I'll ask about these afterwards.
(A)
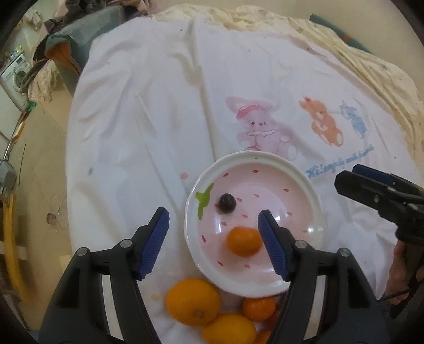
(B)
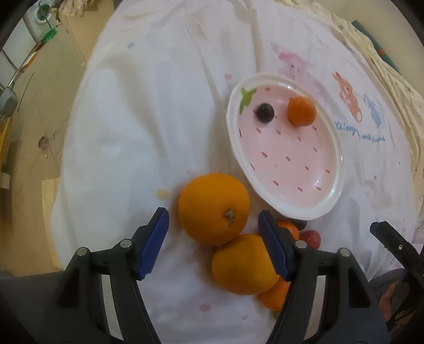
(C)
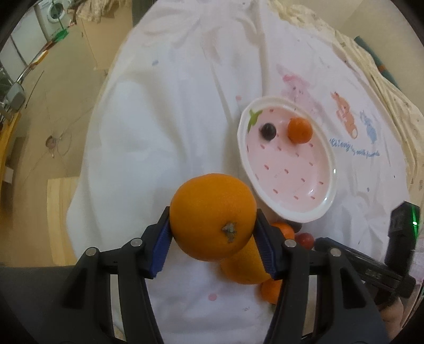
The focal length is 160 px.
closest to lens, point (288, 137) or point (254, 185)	point (254, 185)
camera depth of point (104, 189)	0.15 m
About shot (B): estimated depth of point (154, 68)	0.15 m
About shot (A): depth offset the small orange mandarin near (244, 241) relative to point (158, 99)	-0.10 m
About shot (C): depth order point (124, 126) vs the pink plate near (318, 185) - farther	the pink plate near (318, 185)
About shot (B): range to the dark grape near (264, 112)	0.19 m
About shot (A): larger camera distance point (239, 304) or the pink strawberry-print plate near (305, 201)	the pink strawberry-print plate near (305, 201)
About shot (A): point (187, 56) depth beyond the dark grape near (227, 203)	0.12 m
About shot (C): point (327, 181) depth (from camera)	0.23 m
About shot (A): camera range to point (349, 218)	0.21 m
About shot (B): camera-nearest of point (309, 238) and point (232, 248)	point (232, 248)
